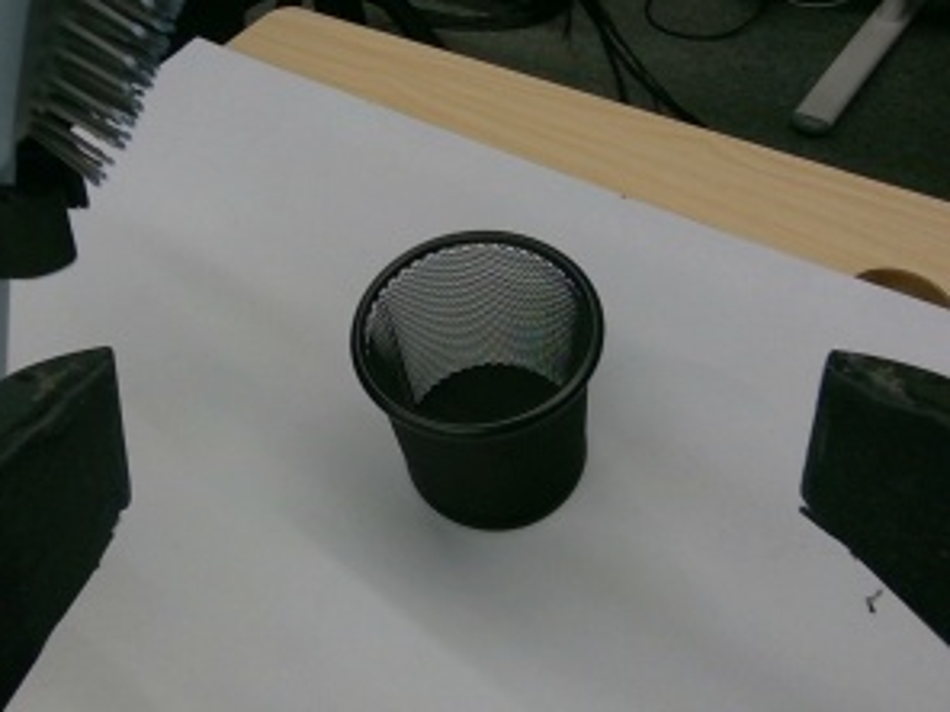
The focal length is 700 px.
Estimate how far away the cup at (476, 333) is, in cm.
29.5
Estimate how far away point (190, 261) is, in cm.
43.6
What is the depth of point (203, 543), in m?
0.323
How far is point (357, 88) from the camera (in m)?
0.550
